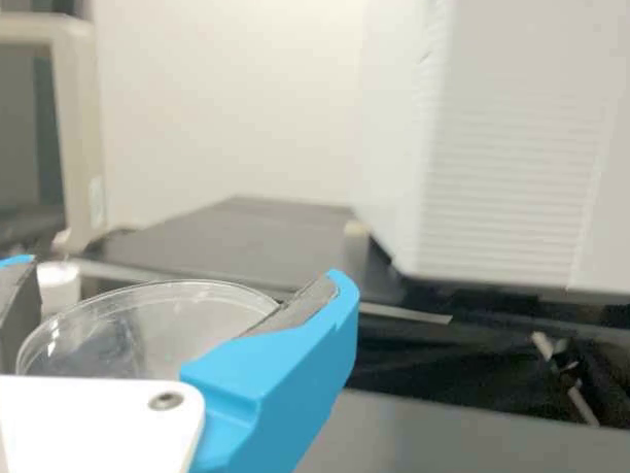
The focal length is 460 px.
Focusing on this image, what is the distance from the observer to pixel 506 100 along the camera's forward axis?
0.326m

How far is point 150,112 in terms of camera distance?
1.192 metres

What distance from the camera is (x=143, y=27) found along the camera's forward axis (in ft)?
3.755

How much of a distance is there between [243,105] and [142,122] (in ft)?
0.905

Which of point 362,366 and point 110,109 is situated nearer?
point 362,366

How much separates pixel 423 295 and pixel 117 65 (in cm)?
105.9

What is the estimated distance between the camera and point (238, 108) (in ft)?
3.777

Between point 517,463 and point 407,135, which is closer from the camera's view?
point 517,463

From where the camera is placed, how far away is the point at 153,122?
1197mm

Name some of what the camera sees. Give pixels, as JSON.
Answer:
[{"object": "lid", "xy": [180, 325]}]

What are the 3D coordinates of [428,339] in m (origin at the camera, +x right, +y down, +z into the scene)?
(0.179, 0.162, 0.731)

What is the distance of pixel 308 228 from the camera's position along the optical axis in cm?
72.4

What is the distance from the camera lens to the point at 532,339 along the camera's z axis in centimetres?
75.0

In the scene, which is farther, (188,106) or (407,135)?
(188,106)

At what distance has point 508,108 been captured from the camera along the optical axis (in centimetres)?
32.7

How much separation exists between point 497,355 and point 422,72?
50.5 cm

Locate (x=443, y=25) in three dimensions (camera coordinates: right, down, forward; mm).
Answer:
(87, -144, 319)

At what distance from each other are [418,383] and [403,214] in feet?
1.061
